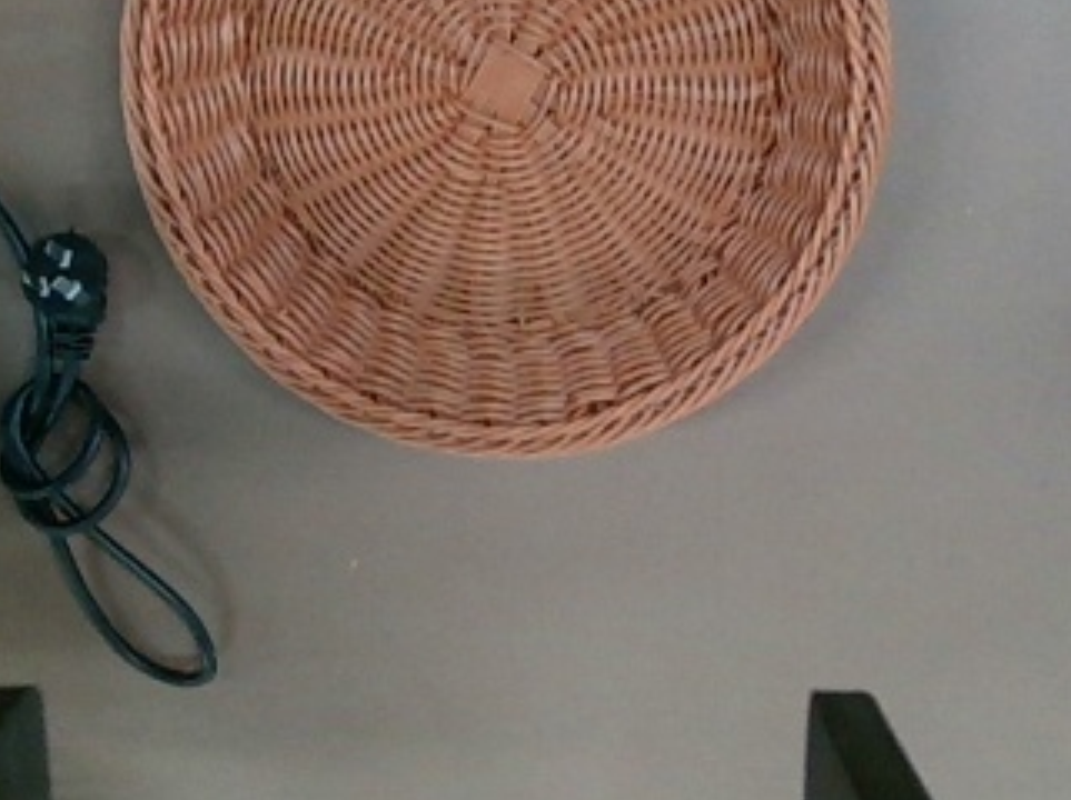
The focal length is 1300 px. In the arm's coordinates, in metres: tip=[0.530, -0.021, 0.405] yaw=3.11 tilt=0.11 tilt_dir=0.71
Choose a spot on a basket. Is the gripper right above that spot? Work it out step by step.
Basket: pixel (505, 15)
Spot straight below the gripper: (576, 198)
Gap right in the image ≈ -0.027 m
Gap up in the image ≈ 0.075 m
Image right, in the arm's axes = (cos(yaw), sin(yaw)) = (cos(3.11), sin(3.11)) = (-1.000, 0.032)
Image up, in the arm's axes = (-sin(yaw), cos(yaw)) = (-0.032, -1.000)
Move = gap right × image right + gap up × image up = -0.027 × (-1.000, 0.032) + 0.075 × (-0.032, -1.000) = (0.025, -0.076) m
New position = tip + move = (0.530, -0.021) + (0.025, -0.076) = (0.555, -0.097) m
Length of the move = √(0.025² + (-0.076)²) = 0.080 m
Lined up (within 0.02 m)? 0.080 ≥ 0.02, so no
